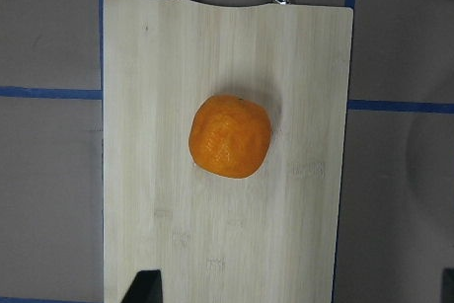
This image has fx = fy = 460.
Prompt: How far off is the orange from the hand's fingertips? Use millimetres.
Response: The gap is 235mm.

